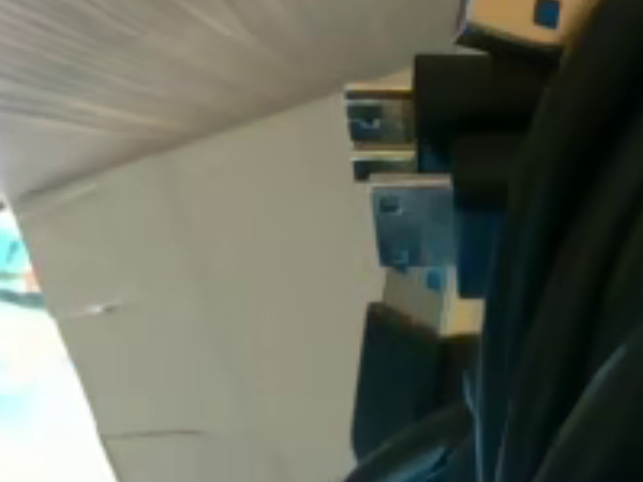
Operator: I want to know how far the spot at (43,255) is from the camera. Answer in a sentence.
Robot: The spot at (43,255) is at a depth of 0.956 meters.
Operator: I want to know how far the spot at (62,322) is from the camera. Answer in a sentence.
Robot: The spot at (62,322) is at a depth of 0.959 meters.
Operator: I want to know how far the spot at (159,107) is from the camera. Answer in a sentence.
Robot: The spot at (159,107) is at a depth of 0.740 meters.
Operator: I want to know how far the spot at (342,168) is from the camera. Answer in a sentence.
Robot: The spot at (342,168) is at a depth of 0.900 meters.
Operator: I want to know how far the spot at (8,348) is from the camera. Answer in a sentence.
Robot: The spot at (8,348) is at a depth of 2.453 meters.
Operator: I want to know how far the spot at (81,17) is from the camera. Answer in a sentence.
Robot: The spot at (81,17) is at a depth of 0.502 meters.
